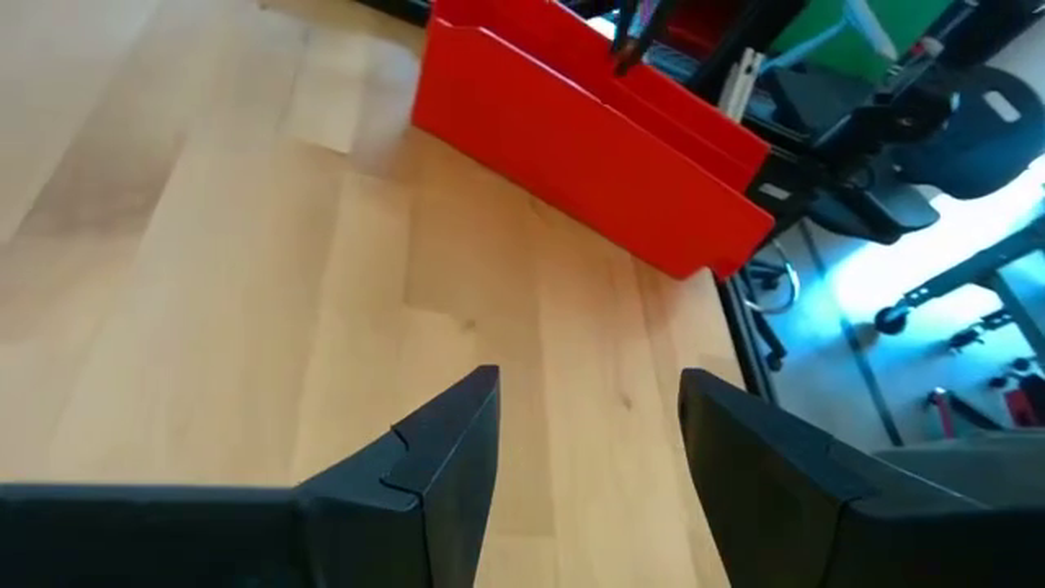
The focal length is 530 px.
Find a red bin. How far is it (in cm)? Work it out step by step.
Pixel: (622, 149)
Edges: (428, 29), (768, 231)
Apparent span = sqrt((768 - 428)^2 + (231 - 29)^2) = 395 px
True span ≈ 27.9 cm
Distance = focal length * true span / apparent span = 530 * 27.9 / 395 = 37.4 cm
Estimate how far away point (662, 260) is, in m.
0.44
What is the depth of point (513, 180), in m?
0.42
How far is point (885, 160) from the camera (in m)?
1.25
